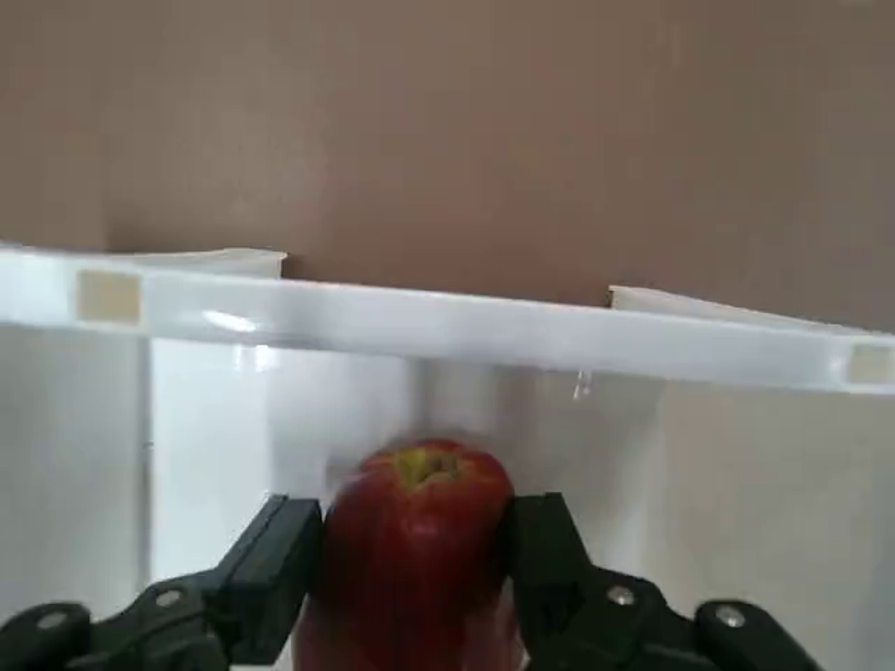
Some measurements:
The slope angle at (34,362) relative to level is 84 degrees.
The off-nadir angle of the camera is 11 degrees.
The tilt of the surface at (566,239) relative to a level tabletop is 0 degrees.
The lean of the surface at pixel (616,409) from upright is 89 degrees.
